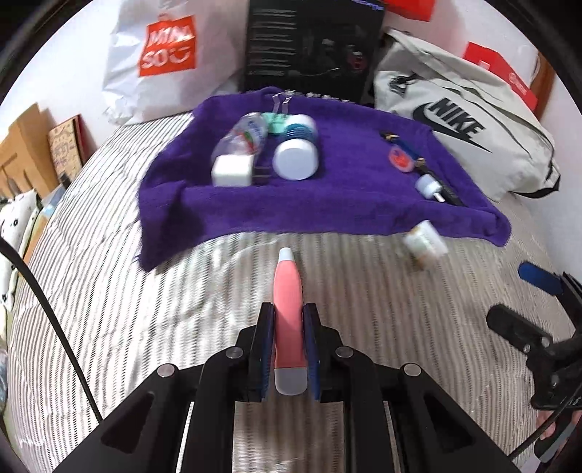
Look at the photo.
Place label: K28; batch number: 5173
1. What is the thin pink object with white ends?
A tube or stick
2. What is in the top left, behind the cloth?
It is a white plastic bag with an orange-red label.
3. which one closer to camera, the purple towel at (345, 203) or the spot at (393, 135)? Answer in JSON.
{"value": "purple towel at (345, 203)"}
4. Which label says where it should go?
K28
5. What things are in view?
A purple towel with small items on it, a pink tube with white ends, a small white item, some bags, a black object at the back and a black gripper, all around a striped cloth surface.
